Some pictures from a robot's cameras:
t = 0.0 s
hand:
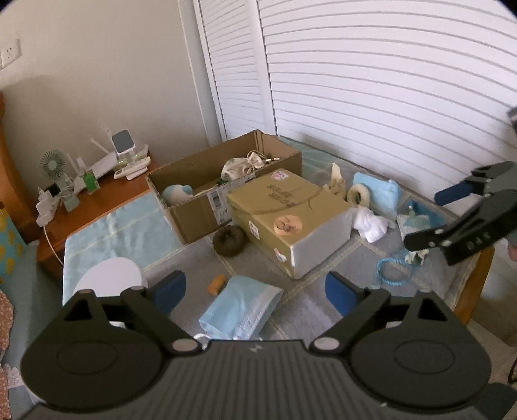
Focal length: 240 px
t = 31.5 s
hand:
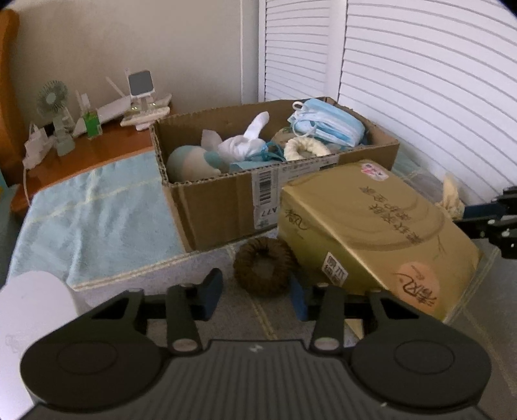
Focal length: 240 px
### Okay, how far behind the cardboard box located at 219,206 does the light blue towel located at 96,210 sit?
The depth gap between the cardboard box located at 219,206 and the farther light blue towel located at 96,210 is 65 millimetres.

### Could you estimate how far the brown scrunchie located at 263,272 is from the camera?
The distance between the lens and the brown scrunchie located at 263,272 is 170 millimetres.

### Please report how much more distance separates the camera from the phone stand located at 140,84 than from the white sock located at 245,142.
Depth-wise, the phone stand located at 140,84 exceeds the white sock located at 245,142 by 277 millimetres.

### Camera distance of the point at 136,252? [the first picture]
The point at 136,252 has a depth from the camera of 339 millimetres.

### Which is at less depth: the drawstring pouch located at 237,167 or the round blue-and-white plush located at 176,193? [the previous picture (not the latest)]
Of the drawstring pouch located at 237,167 and the round blue-and-white plush located at 176,193, the camera is closer to the round blue-and-white plush.

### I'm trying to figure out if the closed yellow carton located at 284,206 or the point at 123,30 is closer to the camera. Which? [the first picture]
Of the point at 123,30 and the closed yellow carton located at 284,206, the one nearer the lens is the closed yellow carton located at 284,206.

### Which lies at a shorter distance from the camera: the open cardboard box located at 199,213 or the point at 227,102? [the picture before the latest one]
For the open cardboard box located at 199,213 versus the point at 227,102, closer to the camera is the open cardboard box located at 199,213.

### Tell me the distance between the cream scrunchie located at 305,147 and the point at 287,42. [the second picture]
The actual distance between the cream scrunchie located at 305,147 and the point at 287,42 is close to 567 millimetres.

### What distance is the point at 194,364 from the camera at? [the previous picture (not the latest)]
The camera depth at the point at 194,364 is 51 millimetres.

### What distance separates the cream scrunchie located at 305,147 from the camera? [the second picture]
The cream scrunchie located at 305,147 appears at a camera distance of 220 millimetres.

